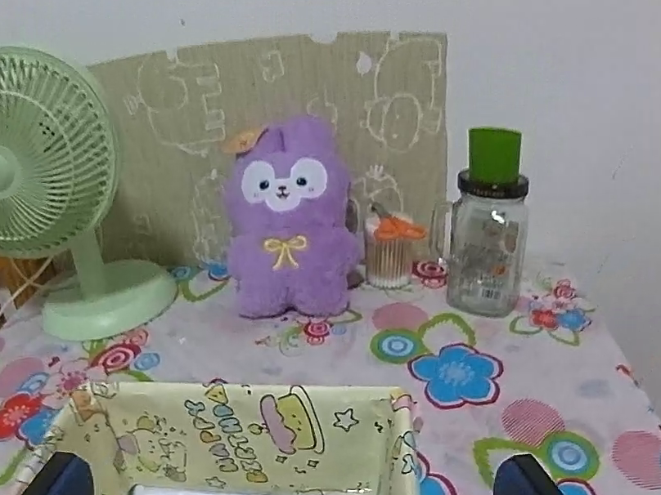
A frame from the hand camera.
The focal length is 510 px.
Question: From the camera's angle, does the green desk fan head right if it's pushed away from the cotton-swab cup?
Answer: No.

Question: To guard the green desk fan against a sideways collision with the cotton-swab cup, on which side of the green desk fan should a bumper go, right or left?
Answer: Right.

